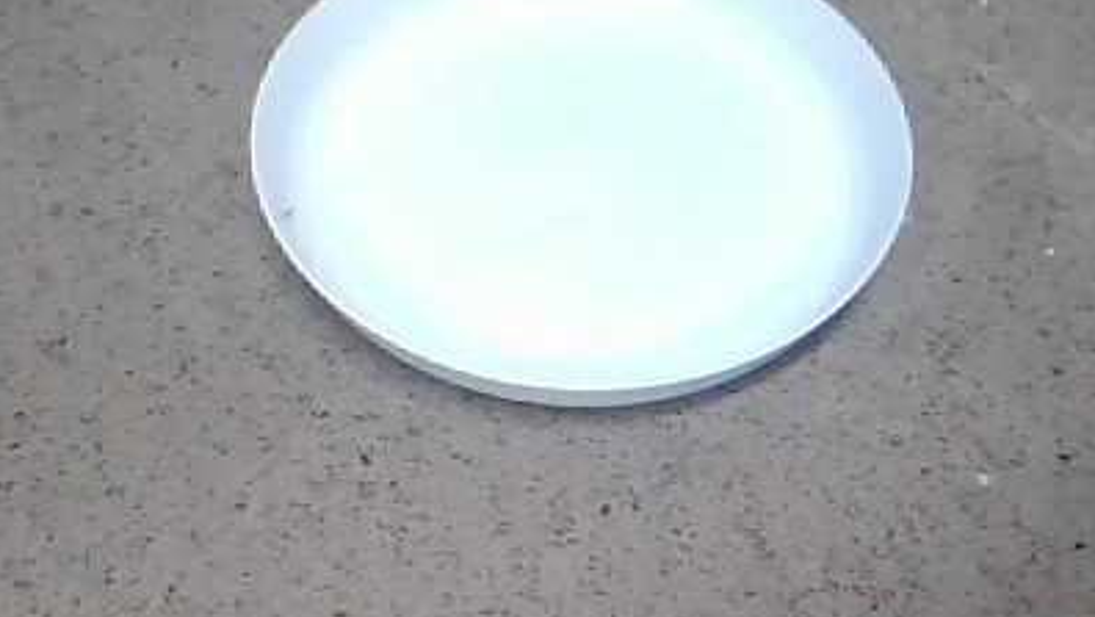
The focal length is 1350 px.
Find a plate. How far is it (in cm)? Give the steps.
Location: (584, 161)
Endpoints: (253, 163), (911, 163)
Span in pixels = 911 - 253 = 658 px
Real span ≈ 18.1 cm
Depth = focal length * real span / span in pixels = 1350 * 18.1 / 658 = 37.1 cm
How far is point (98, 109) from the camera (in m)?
0.41
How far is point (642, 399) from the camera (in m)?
0.34
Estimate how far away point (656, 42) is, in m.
0.42
